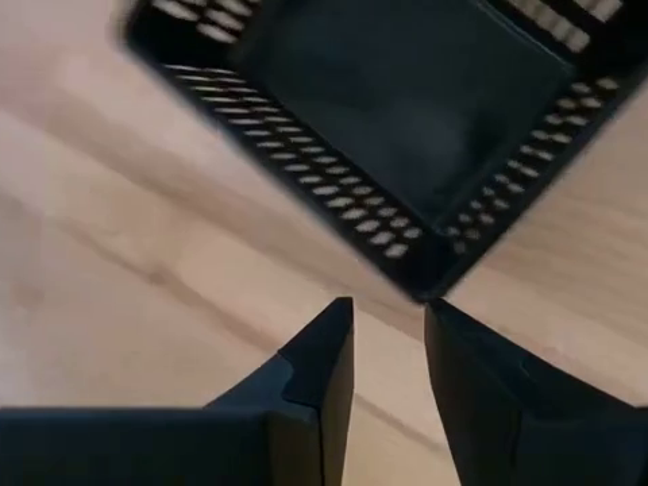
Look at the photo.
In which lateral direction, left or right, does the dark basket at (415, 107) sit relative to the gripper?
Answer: From what I can see, right.
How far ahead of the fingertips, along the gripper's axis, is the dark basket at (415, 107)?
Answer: Roughly 0.112m.
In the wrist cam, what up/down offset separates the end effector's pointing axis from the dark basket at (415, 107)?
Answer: Approximately 0.048m up.
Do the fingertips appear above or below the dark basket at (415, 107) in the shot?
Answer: In the shot, the fingertips are below the dark basket at (415, 107).
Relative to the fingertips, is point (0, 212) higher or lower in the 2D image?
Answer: In the 2D image, point (0, 212) appears higher than the fingertips.
